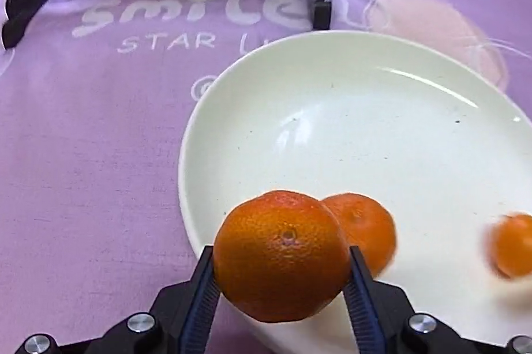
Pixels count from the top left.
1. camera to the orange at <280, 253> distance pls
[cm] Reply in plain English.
9.6 centimeters, roughly.
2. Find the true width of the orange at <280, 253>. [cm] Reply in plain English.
About 4.0 centimeters, judging by the image.
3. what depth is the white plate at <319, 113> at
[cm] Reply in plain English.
It's about 24.4 centimeters away.
